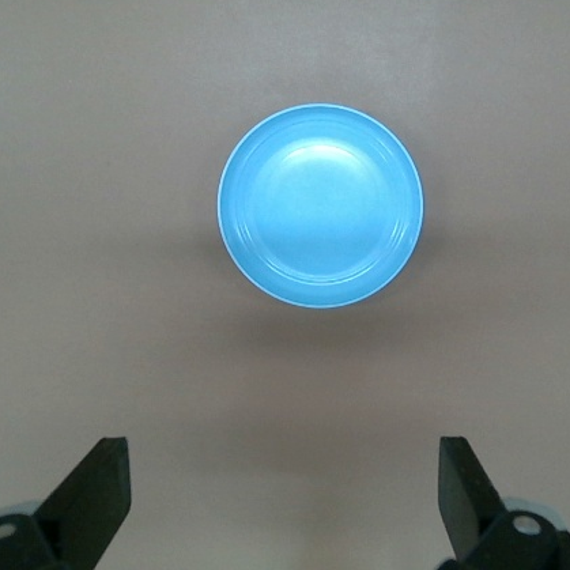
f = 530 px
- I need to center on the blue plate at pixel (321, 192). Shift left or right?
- right
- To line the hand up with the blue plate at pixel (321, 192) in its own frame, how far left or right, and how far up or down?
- right: 13 millimetres; up: 87 millimetres
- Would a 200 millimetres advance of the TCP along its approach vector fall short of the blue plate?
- yep
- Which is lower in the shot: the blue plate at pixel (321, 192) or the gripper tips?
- the gripper tips
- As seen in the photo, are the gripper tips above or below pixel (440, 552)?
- above
